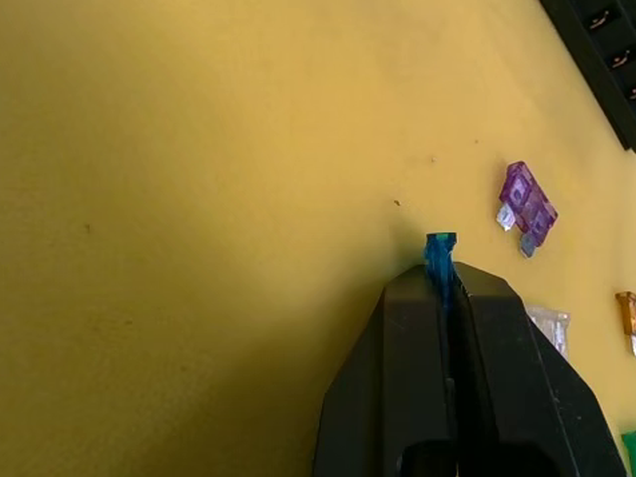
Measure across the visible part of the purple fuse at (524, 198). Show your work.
True span ~ 2.2 cm
Opposite edges: (509, 164), (543, 241)
Span in pixels = sqrt((543 - 509)**2 + (241 - 164)**2) = 84 px
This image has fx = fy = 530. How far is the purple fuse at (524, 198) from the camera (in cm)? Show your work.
Depth = focal length * true span / span in pixels = 530 * 2.2 / 84 = 13.9 cm
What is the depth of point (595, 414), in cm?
6.4
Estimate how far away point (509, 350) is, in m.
0.068
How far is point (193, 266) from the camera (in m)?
0.070
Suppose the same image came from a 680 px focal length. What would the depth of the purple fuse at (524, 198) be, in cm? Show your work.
Depth = focal length * true span / span in pixels = 680 * 2.2 / 84 = 17.8 cm
